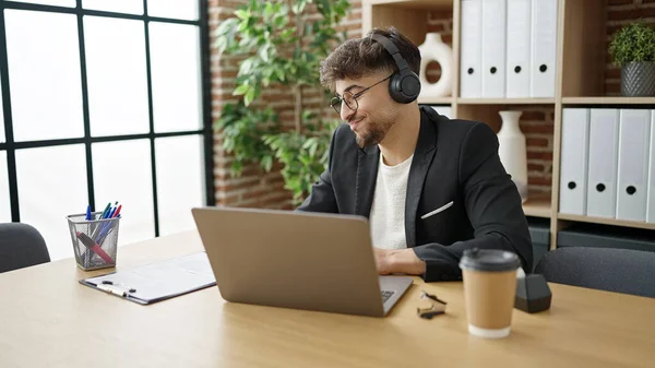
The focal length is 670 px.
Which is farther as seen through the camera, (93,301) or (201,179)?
(201,179)

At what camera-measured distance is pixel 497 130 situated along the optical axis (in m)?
2.99

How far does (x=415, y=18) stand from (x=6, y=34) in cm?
178

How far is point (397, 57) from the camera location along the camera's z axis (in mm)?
1746

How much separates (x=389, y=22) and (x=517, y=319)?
6.80 feet

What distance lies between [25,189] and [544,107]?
2.27 m

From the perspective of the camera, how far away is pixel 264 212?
1.16 metres

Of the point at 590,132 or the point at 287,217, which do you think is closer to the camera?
the point at 287,217

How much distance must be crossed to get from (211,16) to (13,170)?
1335 mm

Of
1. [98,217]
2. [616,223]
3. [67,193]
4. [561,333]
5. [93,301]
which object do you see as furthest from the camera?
[67,193]

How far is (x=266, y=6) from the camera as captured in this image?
3291mm

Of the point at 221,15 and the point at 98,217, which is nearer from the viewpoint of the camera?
the point at 98,217

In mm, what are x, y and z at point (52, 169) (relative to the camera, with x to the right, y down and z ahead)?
(-1219, -63, 2959)

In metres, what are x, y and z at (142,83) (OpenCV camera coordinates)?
(-0.92, -0.50, 3.30)

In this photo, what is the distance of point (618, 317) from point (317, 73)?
7.89ft

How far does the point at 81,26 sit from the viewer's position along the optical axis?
299 centimetres

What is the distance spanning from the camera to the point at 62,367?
1021mm

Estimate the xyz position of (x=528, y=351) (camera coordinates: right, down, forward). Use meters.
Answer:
(0.31, 0.26, 1.03)

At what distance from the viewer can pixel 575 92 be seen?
8.50ft

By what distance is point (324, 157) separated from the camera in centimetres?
322

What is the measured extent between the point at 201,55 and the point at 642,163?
88.5 inches

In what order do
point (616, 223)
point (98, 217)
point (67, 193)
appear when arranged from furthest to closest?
point (67, 193) → point (616, 223) → point (98, 217)

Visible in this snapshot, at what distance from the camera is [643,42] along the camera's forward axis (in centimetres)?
240
